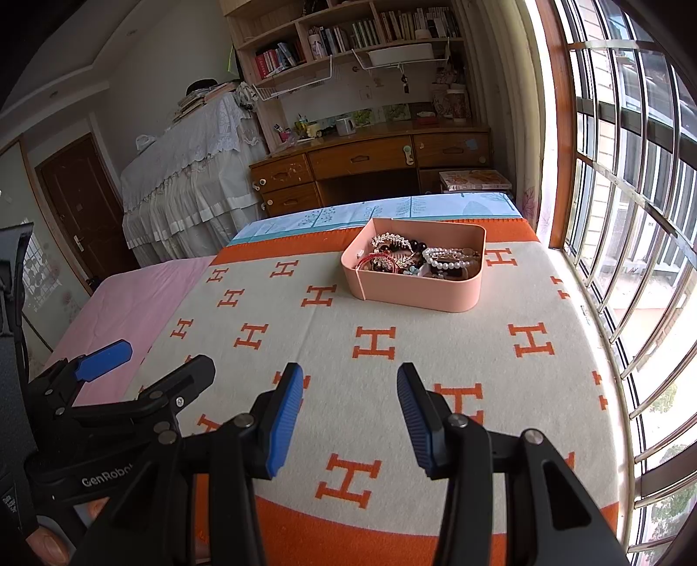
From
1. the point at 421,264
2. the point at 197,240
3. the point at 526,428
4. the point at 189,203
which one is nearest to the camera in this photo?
the point at 526,428

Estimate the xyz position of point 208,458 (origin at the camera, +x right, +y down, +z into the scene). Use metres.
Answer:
(-0.043, 0.049, 0.063)

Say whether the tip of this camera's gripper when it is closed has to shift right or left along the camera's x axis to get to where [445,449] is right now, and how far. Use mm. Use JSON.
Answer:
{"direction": "right", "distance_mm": 27}

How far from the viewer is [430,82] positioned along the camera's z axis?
1.087 meters

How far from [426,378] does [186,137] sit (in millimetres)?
1854

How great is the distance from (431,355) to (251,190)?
145.8 cm

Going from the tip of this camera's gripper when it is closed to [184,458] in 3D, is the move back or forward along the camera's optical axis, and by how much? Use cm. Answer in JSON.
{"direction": "back", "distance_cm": 6.9}

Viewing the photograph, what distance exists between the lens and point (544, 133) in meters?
0.433

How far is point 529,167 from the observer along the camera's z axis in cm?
54.1

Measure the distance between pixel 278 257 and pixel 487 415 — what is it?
1.409 feet

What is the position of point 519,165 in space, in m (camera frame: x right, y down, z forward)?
(0.500, -0.396, 0.593)

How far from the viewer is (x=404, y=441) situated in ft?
0.660

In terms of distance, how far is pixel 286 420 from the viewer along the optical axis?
3.38 inches

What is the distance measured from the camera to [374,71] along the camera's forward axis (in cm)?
112.7

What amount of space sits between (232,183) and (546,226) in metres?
1.463

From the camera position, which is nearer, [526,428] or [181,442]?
[181,442]

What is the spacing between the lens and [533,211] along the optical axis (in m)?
0.610

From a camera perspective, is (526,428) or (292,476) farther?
(292,476)

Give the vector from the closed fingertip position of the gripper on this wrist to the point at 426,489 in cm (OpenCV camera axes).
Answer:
(5.9, 11.3, 3.5)

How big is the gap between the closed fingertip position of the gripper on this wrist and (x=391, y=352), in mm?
153

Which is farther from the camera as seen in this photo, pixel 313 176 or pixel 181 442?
pixel 313 176

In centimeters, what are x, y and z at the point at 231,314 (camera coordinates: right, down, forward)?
(-18.8, 2.3, 39.6)

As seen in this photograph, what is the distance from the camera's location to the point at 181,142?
1246 mm

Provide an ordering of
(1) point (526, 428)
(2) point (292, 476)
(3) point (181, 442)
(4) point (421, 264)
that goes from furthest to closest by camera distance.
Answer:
(4) point (421, 264), (2) point (292, 476), (1) point (526, 428), (3) point (181, 442)

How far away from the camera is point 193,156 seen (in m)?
1.234

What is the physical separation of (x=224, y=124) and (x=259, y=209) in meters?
0.575

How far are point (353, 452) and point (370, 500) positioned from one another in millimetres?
47
